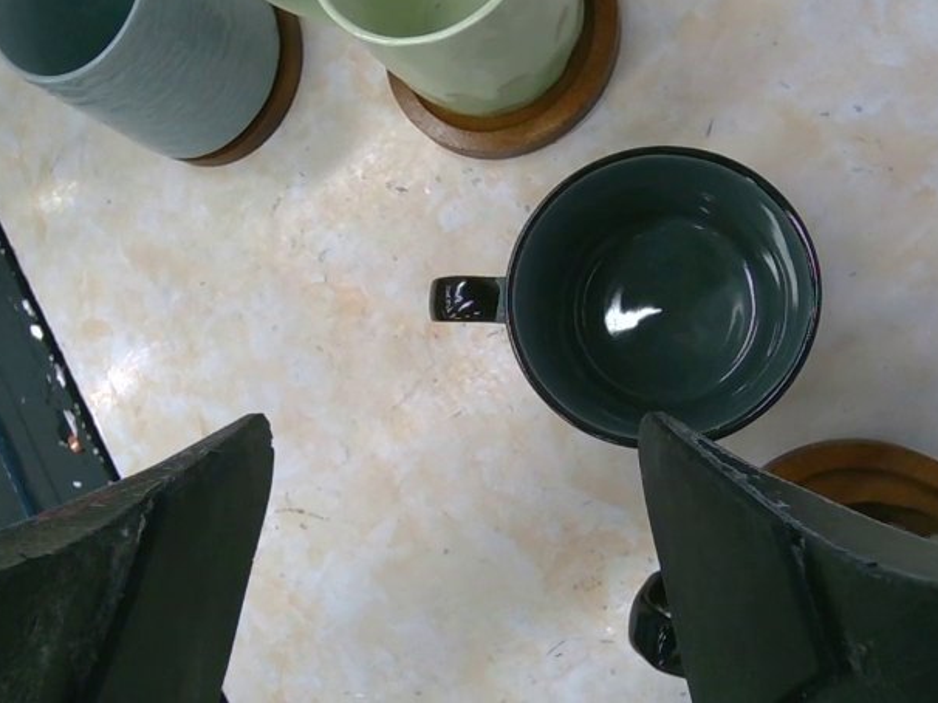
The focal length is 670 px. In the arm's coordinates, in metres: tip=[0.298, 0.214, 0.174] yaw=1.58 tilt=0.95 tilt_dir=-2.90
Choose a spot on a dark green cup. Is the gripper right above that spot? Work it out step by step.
Dark green cup: at (660, 293)
Spot straight below the gripper: (564, 396)
Offset right in the picture ≈ 0.042 m
Offset up in the picture ≈ 0.044 m
Picture right, in the arm's axes = (cos(yaw), sin(yaw)) = (cos(1.58), sin(1.58)) = (-0.009, 1.000)
Picture up, in the arm's axes = (-sin(yaw), cos(yaw)) = (-1.000, -0.009)
Move = offset right × picture right + offset up × picture up = 0.042 × (-0.009, 1.000) + 0.044 × (-1.000, -0.009) = (-0.044, 0.042) m
New position = tip + move = (0.298, 0.214) + (-0.044, 0.042) = (0.254, 0.256) m
Length of the move = √((-0.044)² + 0.042²) = 0.061 m
Lined up (within 0.02 m)? 0.061 ≥ 0.02, so no
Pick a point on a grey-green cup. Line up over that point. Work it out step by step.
Grey-green cup: at (124, 37)
Spot straight below the gripper: (564, 396)
Offset right in the picture ≈ -0.158 m
Offset up in the picture ≈ 0.140 m
Picture right, in the arm's axes = (cos(yaw), sin(yaw)) = (cos(1.58), sin(1.58)) = (-0.009, 1.000)
Picture up, in the arm's axes = (-sin(yaw), cos(yaw)) = (-1.000, -0.009)
Move = offset right × picture right + offset up × picture up = -0.158 × (-0.009, 1.000) + 0.140 × (-1.000, -0.009) = (-0.139, -0.159) m
New position = tip + move = (0.298, 0.214) + (-0.139, -0.159) = (0.159, 0.055) m
Length of the move = √((-0.139)² + (-0.159)²) = 0.211 m
Lined up to begin with (within 0.02 m)? 0.211 ≥ 0.02, so no
